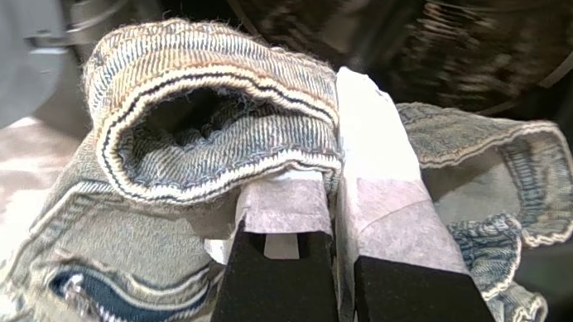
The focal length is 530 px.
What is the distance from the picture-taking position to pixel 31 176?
1.037 m

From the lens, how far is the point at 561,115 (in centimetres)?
43.1

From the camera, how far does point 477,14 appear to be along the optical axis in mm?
895

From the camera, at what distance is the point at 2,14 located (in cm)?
49.7

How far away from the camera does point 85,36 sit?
552mm

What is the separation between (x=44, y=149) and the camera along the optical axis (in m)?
1.068

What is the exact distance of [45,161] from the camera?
3.465ft
